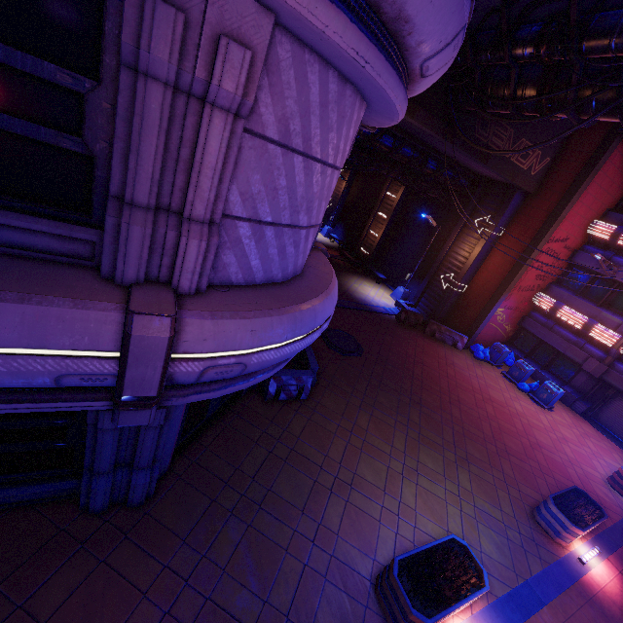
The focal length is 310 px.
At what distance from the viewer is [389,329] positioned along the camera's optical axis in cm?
1780

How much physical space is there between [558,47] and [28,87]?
11121mm

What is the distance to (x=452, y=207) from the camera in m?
21.4

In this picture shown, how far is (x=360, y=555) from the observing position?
6648 millimetres

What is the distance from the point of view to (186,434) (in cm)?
691

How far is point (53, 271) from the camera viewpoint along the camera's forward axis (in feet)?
11.0

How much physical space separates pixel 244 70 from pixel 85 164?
197 cm

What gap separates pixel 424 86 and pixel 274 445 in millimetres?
8291

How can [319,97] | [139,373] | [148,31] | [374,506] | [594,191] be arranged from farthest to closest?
1. [594,191]
2. [374,506]
3. [319,97]
4. [139,373]
5. [148,31]

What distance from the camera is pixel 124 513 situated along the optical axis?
5727 mm

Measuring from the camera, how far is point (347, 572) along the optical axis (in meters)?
6.26

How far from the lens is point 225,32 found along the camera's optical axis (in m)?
2.81

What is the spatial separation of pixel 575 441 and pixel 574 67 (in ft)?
49.5

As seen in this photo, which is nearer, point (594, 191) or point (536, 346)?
point (594, 191)

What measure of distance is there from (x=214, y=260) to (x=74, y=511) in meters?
5.26

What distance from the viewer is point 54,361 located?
10.1 feet

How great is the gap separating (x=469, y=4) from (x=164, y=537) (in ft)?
29.8

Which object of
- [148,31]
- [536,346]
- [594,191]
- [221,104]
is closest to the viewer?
[148,31]

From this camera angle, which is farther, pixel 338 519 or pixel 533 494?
pixel 533 494

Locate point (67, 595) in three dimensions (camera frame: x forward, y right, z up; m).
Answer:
(4.62, -3.61, -4.21)

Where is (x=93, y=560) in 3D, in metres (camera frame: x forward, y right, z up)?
(5.04, -3.52, -4.03)

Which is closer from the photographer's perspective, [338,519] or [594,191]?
[338,519]

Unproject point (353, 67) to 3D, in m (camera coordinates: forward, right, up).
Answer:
(3.43, 0.47, 2.68)
